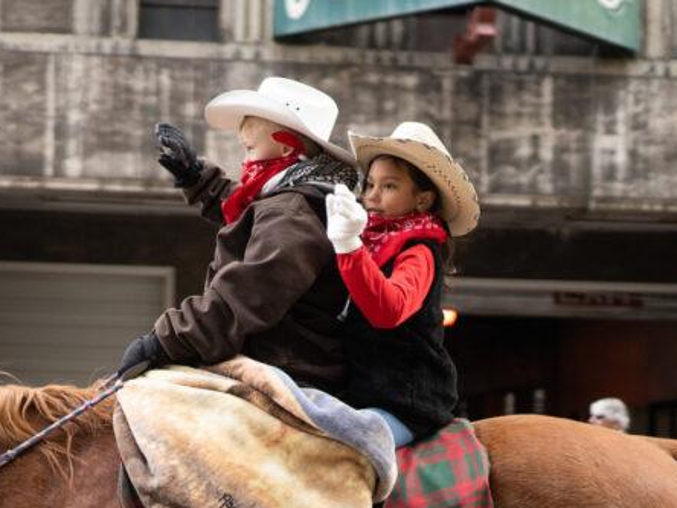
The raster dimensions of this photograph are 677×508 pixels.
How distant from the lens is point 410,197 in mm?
4222

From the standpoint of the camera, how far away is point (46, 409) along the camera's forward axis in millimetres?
3994

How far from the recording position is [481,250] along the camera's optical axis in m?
23.9

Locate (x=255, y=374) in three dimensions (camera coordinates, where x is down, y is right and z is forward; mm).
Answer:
(317, -219, 3829)

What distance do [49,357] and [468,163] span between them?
24.1 feet

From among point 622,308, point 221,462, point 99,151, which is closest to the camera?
point 221,462

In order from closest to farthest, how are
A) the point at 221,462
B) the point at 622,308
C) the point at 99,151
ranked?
the point at 221,462
the point at 99,151
the point at 622,308

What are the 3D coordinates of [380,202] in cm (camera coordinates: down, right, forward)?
(-15, 12, 421)

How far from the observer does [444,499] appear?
382cm

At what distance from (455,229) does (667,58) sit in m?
17.8

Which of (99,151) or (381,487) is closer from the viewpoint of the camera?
(381,487)

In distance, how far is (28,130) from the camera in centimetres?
2018

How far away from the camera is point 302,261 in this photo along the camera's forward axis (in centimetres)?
381

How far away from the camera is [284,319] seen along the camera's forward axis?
4039 millimetres

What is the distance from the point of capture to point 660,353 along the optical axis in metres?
26.4

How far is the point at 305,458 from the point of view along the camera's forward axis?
3754 mm

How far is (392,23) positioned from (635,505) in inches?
698

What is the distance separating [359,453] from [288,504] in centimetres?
23

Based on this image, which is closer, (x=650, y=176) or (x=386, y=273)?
(x=386, y=273)

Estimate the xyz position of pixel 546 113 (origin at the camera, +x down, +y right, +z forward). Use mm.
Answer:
(-1968, 2919, 20980)

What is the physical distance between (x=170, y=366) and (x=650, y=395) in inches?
931

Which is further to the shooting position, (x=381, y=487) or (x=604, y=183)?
(x=604, y=183)

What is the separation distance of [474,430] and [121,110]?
54.6ft
